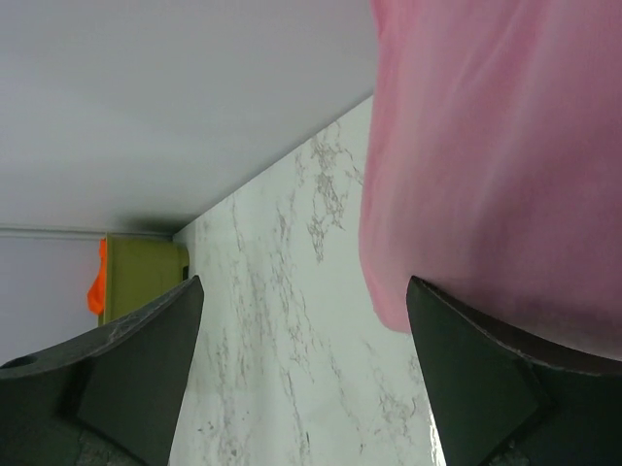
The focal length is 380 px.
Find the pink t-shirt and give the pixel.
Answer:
[486,165]

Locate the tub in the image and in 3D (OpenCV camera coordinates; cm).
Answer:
(146, 272), at (-34.3, 8.1, 79.7)

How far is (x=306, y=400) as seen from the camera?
0.400 metres

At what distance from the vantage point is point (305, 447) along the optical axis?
397 mm

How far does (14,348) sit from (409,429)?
0.970 metres

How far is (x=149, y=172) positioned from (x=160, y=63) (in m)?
0.274

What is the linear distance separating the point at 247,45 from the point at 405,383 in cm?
26.9

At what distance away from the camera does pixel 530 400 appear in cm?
6.7

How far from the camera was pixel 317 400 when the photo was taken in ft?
1.252

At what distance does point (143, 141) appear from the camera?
41.7cm

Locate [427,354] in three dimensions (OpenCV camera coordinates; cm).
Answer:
(3.9, 4.0, 12.6)

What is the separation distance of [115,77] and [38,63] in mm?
49

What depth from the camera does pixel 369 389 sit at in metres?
0.316

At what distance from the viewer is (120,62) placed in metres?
0.274

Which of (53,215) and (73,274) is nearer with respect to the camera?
(53,215)

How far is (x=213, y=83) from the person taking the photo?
1.012ft

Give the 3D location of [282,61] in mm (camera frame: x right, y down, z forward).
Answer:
(-20, -128, 282)

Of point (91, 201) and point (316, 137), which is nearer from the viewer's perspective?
point (316, 137)

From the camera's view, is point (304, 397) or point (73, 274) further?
point (73, 274)
